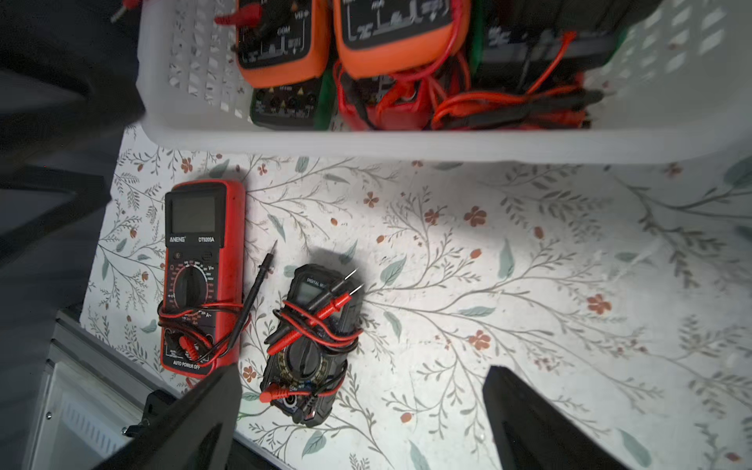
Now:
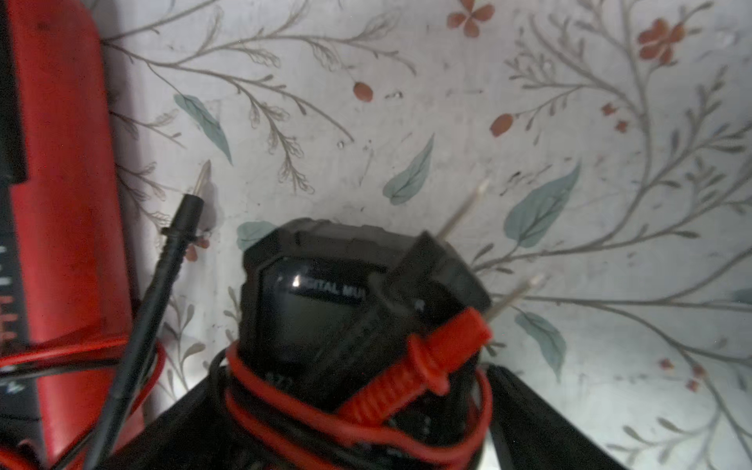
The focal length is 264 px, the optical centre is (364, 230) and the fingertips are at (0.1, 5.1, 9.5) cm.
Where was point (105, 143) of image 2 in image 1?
[242, 230]
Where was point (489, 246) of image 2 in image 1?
[375, 284]
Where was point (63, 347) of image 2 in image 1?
[224, 303]
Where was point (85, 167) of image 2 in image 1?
[236, 241]
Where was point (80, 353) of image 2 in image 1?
[228, 306]
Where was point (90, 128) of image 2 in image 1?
[238, 226]
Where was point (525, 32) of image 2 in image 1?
[388, 208]
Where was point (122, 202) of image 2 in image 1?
[244, 253]
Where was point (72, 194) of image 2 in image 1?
[232, 250]
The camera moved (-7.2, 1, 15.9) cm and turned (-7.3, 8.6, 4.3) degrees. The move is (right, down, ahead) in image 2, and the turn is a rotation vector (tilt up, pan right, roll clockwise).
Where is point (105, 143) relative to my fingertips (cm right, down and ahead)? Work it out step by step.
Same point in image 1: (242, 230)
Lens distortion: small
Corrected for the turn = (242, 230) rotated by (7.3, -8.6, -4.3) degrees = (188, 206)
Shift in x = 188 - 105 = 83 px
Pixels from centre = 188 - 364 = -176 px
Depth = (focal length × move right - pixels from centre × move ahead) / shift = (264 × (-7.2) - (-176) × 15.9) / 83 = (-1900.8 - (-2798.4)) / 83 = 897.6 / 83 = 10.8 cm
Right of the camera ≈ -10.6 cm
Down from the camera ≈ -3.3 cm
From the fingertips = (right, down, depth) - fingertips = (-10.6, -3.3, 10.8) - (0.1, 5.1, 9.5) = (-10.7, -8.4, 1.3) cm
Between the fingers? no
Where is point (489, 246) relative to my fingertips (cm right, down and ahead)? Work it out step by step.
Same point in image 1: (375, 284)
Lens distortion: small
Corrected for the turn = (375, 284) rotated by (7.3, -8.6, -4.3) degrees = (338, 250)
Shift in x = 338 - 489 = -151 px
Pixels from centre = 338 - 364 = -26 px
Depth = (focal length × move right - pixels from centre × move ahead) / shift = (264 × (-7.2) - (-26) × 15.9) / (-151) = (-1900.8 - (-413.4)) / (-151) = -1487.4 / (-151) = 9.9 cm
Right of the camera = (x - centre x) × depth / focal length = (489 - 364) × 9.9 / 264 = 4.7 cm
Down from the camera = (y - centre y) × depth / focal length = (246 - 230) × 9.9 / 264 = 0.6 cm
From the fingertips = (right, down, depth) - fingertips = (4.7, 0.6, 9.9) - (0.1, 5.1, 9.5) = (4.6, -4.5, 0.4) cm
Between the fingers? no
